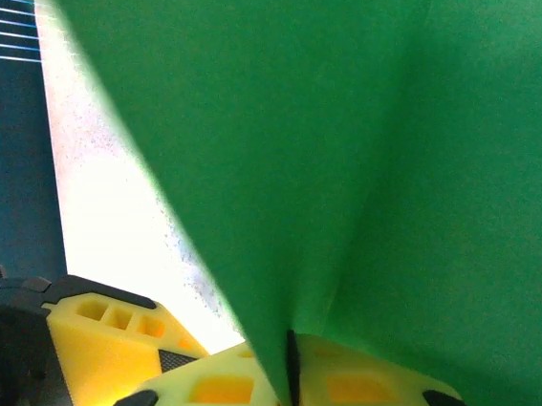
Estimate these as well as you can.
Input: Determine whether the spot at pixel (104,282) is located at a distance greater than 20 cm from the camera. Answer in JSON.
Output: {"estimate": true}
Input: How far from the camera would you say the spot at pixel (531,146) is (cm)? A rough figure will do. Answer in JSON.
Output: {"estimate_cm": 7}
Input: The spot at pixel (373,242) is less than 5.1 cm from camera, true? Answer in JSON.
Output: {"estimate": false}
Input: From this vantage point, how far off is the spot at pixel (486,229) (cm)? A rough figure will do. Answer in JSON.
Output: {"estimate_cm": 7}
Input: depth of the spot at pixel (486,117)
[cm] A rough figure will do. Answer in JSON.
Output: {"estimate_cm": 7}
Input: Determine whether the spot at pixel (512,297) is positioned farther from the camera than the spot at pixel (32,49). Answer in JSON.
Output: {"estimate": false}
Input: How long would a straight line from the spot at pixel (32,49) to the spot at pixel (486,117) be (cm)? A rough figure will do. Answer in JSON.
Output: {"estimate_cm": 72}
